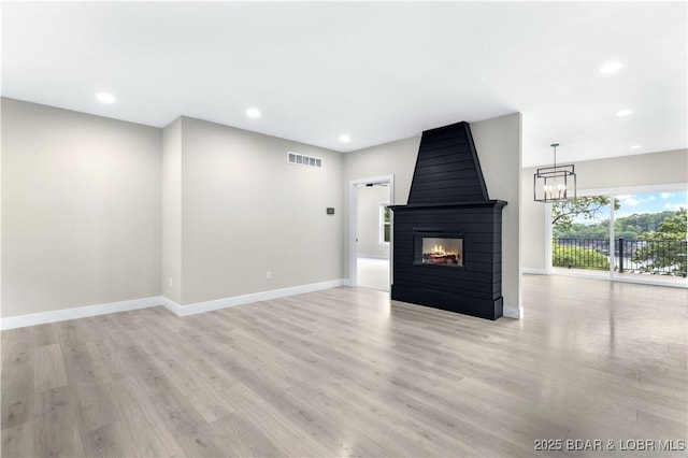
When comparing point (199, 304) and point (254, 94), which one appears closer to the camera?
point (254, 94)

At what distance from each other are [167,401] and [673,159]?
935cm

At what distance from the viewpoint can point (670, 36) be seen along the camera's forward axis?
8.48 ft

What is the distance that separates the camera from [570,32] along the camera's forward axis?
8.36 ft

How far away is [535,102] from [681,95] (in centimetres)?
160

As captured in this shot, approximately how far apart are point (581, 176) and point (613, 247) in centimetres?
178

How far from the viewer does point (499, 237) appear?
4422 mm

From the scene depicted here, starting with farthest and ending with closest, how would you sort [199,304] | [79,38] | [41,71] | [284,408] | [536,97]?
[199,304] > [536,97] > [41,71] > [79,38] > [284,408]

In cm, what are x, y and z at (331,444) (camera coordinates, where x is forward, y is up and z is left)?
(180, -123, 7)

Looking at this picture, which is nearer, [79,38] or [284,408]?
[284,408]

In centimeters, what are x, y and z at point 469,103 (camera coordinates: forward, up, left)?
(402, 159, -159)

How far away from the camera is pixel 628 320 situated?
4.18m

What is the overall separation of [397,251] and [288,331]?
2.51m

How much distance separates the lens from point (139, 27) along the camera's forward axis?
2486 mm

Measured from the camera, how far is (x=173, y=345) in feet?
10.9

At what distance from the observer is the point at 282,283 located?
5.62 metres

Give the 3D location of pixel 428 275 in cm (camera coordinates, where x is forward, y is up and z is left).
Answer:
(500, -74, -133)

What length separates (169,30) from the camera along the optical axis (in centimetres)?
253

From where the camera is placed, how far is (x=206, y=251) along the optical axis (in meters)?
4.70

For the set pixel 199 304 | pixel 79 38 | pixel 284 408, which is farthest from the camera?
pixel 199 304

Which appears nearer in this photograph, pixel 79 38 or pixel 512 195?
pixel 79 38

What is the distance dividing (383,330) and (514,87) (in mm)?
3160

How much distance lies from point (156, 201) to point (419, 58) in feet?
14.2
